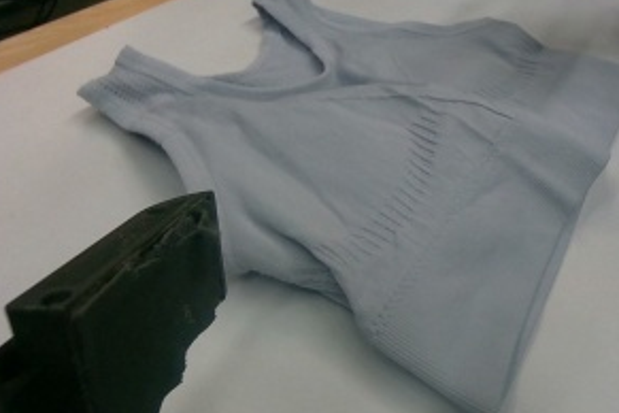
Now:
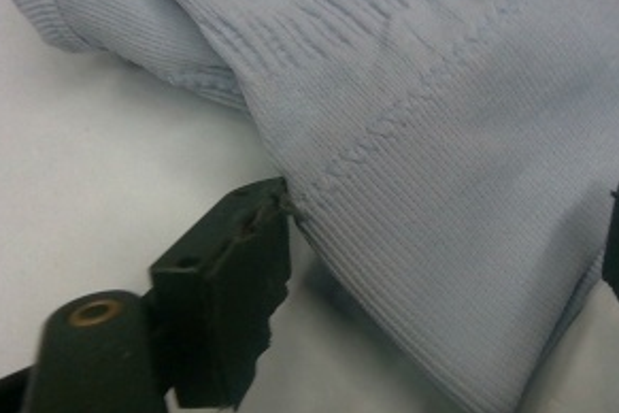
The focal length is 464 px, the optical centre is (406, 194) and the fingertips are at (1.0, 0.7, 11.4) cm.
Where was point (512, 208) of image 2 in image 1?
[475, 312]
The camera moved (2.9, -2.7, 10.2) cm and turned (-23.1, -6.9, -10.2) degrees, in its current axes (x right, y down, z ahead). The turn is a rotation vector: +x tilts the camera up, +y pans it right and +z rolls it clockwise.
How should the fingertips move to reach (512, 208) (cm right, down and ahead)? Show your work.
Same point in image 1: (475, 312)
Lens distortion: small
With the camera's turn undone = (475, 312) rotated by (23.1, 6.9, 10.2) degrees = (526, 139)
Disparity in y = 139 - 208 = -69 px
Pixels from centre = 139 - 194 = -55 px
Depth = (focal length × move down - pixels from centre × move ahead) / disparity = (464 × (-2.7) - (-55) × 10.2) / (-69) = (-1252.8 - (-561)) / (-69) = -691.8 / (-69) = 10.0 cm
Right of the camera = (x - centre x) × depth / focal length = (512 - 406) × 10.0 / 464 = 2.3 cm
Down from the camera = (y - centre y) × depth / focal length = (208 - 194) × 10.0 / 464 = 0.3 cm
From the fingertips = (right, down, depth) - fingertips = (2.3, 0.3, 10.0) - (1.0, 0.7, 11.4) = (1.3, -0.4, -1.4) cm
Is that point where the fingertips would close? yes
